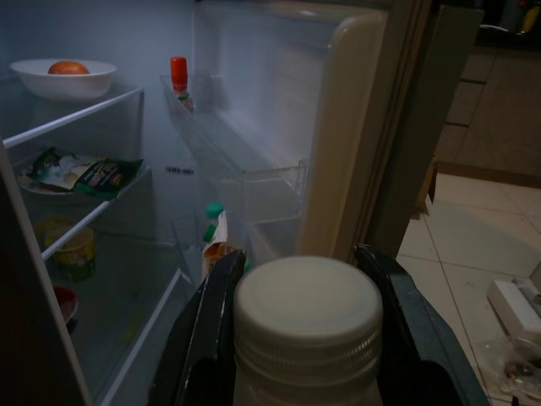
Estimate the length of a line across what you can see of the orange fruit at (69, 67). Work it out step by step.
Physical size ≈ 5.8 cm
Edge pixels: (50, 67), (86, 67)
Apparent size = 86 - 50 = 36 px
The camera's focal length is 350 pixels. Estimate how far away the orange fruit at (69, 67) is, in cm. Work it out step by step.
Distance = focal length · physical size / apparent size = 350 · 5.8 / 36 = 56.4 cm
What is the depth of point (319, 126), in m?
0.281
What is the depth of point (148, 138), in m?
0.762
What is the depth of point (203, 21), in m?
0.587
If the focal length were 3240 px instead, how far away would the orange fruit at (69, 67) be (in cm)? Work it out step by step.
Distance = focal length · physical size / apparent size = 3240 · 5.8 / 36 = 522.0 cm
